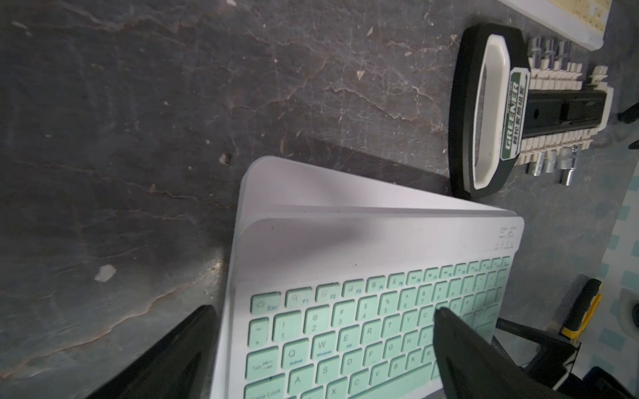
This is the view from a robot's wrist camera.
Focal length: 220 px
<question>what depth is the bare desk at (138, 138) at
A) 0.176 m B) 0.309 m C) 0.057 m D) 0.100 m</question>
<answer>D) 0.100 m</answer>
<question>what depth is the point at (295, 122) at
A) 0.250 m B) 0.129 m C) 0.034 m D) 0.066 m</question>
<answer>B) 0.129 m</answer>
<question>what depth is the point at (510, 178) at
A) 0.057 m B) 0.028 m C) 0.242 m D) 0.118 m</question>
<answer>C) 0.242 m</answer>
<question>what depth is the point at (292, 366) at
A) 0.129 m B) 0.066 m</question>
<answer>A) 0.129 m</answer>
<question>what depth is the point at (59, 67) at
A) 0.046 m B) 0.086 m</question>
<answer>B) 0.086 m</answer>
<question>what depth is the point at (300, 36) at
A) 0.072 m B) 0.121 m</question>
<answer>B) 0.121 m</answer>
